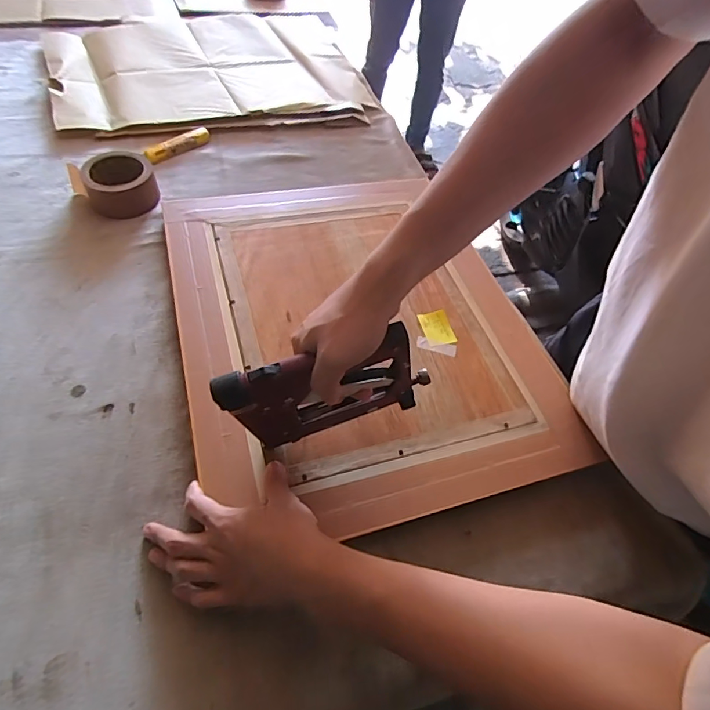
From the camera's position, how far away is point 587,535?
18.25 inches

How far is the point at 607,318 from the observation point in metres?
0.399

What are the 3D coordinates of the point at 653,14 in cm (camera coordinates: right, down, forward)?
(17.2, -19.6, 26.7)

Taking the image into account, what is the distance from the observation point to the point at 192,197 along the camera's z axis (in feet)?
2.336

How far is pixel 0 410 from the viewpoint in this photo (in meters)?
0.486

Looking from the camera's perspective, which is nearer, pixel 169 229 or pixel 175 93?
pixel 169 229

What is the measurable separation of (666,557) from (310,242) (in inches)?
22.29

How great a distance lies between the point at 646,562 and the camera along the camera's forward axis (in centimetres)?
46.6

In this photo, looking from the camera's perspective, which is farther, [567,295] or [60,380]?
[567,295]

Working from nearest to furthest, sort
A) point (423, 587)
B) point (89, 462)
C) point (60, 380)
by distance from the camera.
point (423, 587) → point (89, 462) → point (60, 380)

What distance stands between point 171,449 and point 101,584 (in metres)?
0.130

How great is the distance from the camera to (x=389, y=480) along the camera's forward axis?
466 mm

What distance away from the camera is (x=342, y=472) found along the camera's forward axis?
1.529ft

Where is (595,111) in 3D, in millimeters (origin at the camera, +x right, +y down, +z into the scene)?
(164, -166, 317)

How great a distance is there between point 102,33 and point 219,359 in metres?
0.930

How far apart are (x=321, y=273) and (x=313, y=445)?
252 mm

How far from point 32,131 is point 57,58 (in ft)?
0.766

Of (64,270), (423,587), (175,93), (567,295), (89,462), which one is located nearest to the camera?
(423,587)

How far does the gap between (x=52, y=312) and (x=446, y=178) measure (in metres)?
0.497

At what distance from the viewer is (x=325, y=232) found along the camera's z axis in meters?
0.680

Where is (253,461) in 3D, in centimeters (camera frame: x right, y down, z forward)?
(-9.9, 10.5, 45.6)

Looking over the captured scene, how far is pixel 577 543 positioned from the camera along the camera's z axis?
1.504ft

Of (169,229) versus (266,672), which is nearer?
(266,672)
